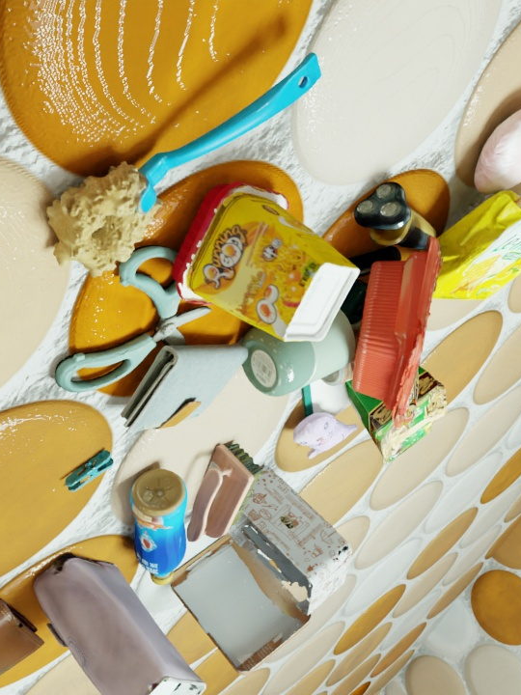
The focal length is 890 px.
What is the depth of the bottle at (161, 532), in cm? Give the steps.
Edges: (158, 467), (157, 583)
Actual span across the line of sight ≈ 14.0 cm
Span in the image = √((158 - 157)² + (583 - 467)²) = 116 px
Depth = focal length × actual span / span in the image = 890 × 14.0 / 116 = 107.4 cm
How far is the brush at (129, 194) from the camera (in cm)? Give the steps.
Edges: (49, 225), (320, 73)
Actual span across the line of sight ≈ 23.7 cm
Span in the image = √((320 - 49)² + (225 - 73)²) = 311 px
Depth = focal length × actual span / span in the image = 890 × 23.7 / 311 = 67.8 cm
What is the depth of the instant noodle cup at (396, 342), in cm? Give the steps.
Edges: (436, 237), (397, 426)
Actual span across the line of sight ≈ 21.5 cm
Span in the image = √((436 - 397)² + (426 - 237)²) = 193 px
Depth = focal length × actual span / span in the image = 890 × 21.5 / 193 = 99.1 cm
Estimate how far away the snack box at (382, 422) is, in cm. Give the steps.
Edges: (347, 381), (390, 461)
Actual span across the line of sight ≈ 12.2 cm
Span in the image = √((390 - 347)² + (461 - 381)²) = 91 px
Depth = focal length × actual span / span in the image = 890 × 12.2 / 91 = 119.3 cm
